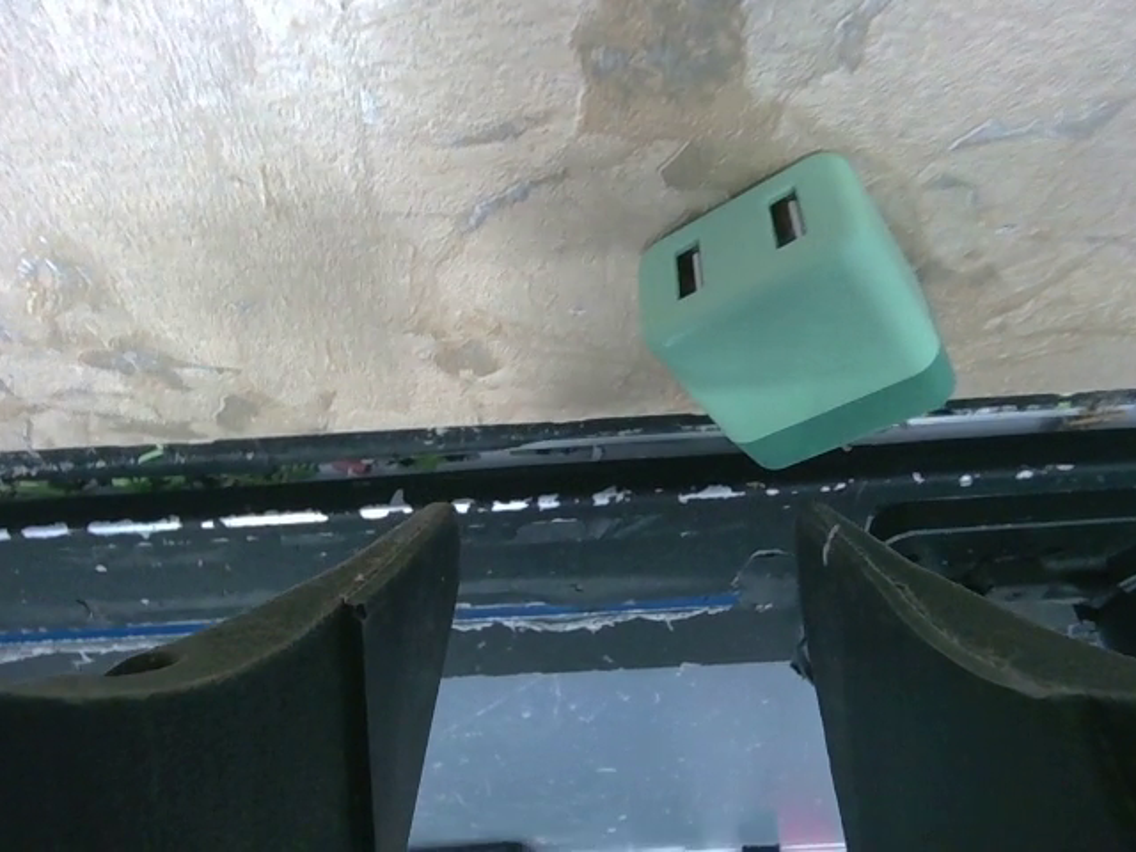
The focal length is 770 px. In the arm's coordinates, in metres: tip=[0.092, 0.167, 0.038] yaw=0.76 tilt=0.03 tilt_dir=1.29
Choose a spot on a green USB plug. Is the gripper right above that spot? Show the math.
Green USB plug: at (790, 332)
Spot straight below the gripper: (624, 386)
Error right in the image ≈ 0.027 m
Error up in the image ≈ 0.040 m
Image right, in the arm's axes = (cos(yaw), sin(yaw)) = (cos(0.76), sin(0.76)) = (0.725, 0.689)
Image up, in the arm's axes = (-sin(yaw), cos(yaw)) = (-0.689, 0.725)
Move = error right × image right + error up × image up = 0.027 × (0.725, 0.689) + 0.040 × (-0.689, 0.725) = (-0.008, 0.048) m
Goal = tip + move = (0.092, 0.167) + (-0.008, 0.048) = (0.084, 0.215) m
Length of the move = √((-0.008)² + 0.048²) = 0.049 m
Lined up (within 0.02 m)? 0.049 ≥ 0.02, so no
